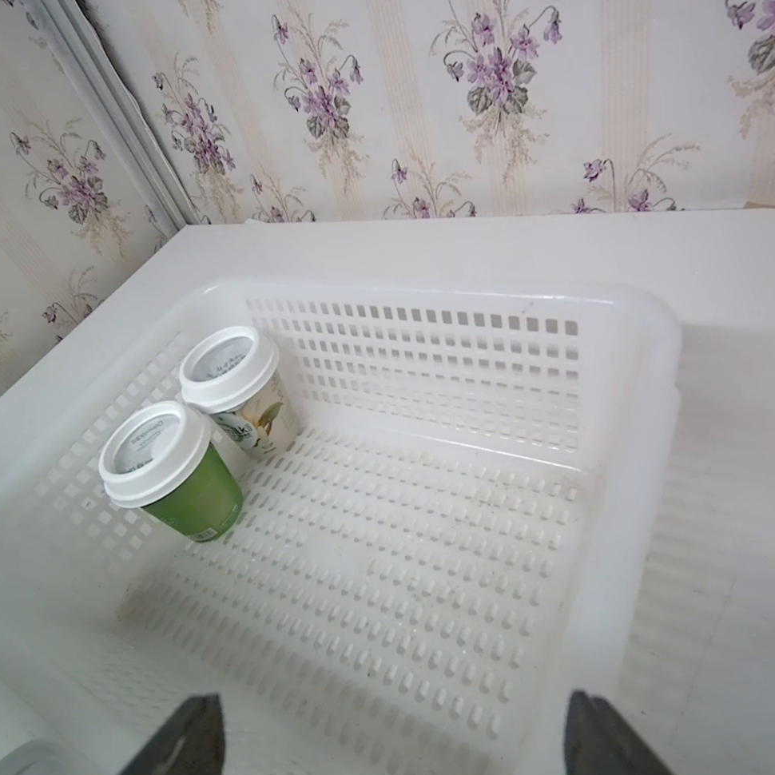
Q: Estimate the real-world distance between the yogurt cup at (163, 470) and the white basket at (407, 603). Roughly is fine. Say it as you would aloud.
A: Seven inches.
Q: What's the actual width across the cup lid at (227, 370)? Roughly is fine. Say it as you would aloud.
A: Three inches.
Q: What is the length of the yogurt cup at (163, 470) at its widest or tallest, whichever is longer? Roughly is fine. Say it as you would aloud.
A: Four inches.
